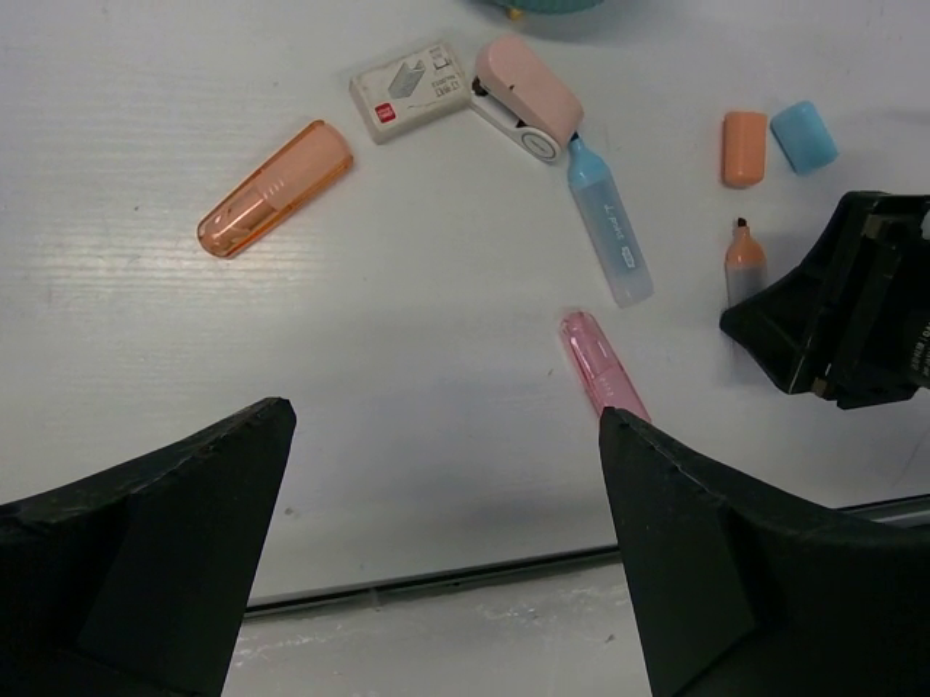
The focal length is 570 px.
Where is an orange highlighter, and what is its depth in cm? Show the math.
Location: (278, 190)
Endpoints: (205, 250), (342, 136)
Apparent span = sqrt((342 - 205)**2 + (250 - 136)**2) = 178 px
True span ~ 8.5 cm
Depth = focal length * true span / apparent span = 570 * 8.5 / 178 = 27.2 cm
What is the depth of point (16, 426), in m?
0.26
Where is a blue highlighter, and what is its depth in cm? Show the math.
Location: (609, 224)
Endpoints: (586, 227), (623, 212)
Apparent span = sqrt((623 - 586)**2 + (227 - 212)**2) = 40 px
True span ~ 2.2 cm
Depth = focal length * true span / apparent span = 570 * 2.2 / 40 = 31.4 cm
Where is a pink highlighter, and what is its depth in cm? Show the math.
Location: (599, 368)
Endpoints: (581, 381), (619, 362)
Apparent span = sqrt((619 - 581)**2 + (381 - 362)**2) = 42 px
True span ~ 2.5 cm
Depth = focal length * true span / apparent span = 570 * 2.5 / 42 = 33.9 cm
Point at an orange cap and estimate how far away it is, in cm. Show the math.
Location: (744, 145)
Endpoints: (744, 111), (744, 188)
Apparent span = 188 - 111 = 77 px
True span ~ 4.4 cm
Depth = focal length * true span / apparent span = 570 * 4.4 / 77 = 32.6 cm
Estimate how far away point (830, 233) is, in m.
0.26
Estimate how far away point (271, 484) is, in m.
0.14
